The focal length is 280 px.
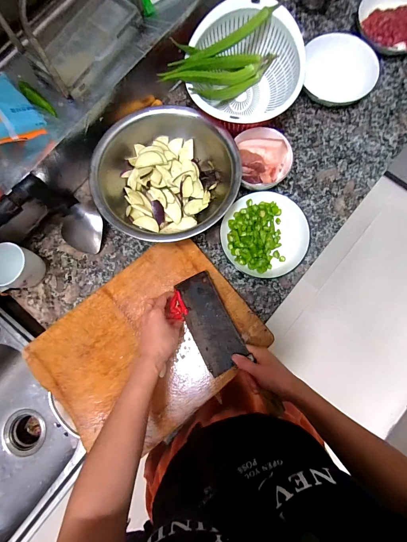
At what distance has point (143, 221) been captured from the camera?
1.769 ft

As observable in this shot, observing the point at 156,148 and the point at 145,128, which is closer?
the point at 156,148

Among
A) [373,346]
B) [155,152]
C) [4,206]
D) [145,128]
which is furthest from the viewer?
[373,346]

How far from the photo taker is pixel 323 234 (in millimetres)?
571

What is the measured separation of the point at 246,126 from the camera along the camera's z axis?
0.551 m

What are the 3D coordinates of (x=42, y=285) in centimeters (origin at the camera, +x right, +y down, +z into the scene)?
(-32.8, 2.9, 56.6)

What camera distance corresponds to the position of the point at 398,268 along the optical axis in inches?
50.67

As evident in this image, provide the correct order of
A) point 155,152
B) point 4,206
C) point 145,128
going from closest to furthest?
point 4,206 → point 155,152 → point 145,128

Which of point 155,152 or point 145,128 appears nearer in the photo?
point 155,152

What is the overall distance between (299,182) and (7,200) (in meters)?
0.552

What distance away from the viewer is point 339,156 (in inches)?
23.49

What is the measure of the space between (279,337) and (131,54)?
126.5 centimetres

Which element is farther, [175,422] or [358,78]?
[358,78]

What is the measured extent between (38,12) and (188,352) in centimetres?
68.1

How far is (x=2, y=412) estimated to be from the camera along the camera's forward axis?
69.8cm

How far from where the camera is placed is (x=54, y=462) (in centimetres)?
69.3

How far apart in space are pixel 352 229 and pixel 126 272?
1185 millimetres

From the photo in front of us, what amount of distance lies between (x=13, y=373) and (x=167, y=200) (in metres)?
0.592

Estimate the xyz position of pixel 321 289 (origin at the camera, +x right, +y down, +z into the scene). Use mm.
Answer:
(580, 93, 1367)

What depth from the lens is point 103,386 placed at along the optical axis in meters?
0.515

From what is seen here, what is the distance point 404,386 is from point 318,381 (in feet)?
1.088

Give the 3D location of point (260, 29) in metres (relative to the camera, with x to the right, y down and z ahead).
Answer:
(0.119, -0.503, 0.578)

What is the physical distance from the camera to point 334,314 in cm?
133.8
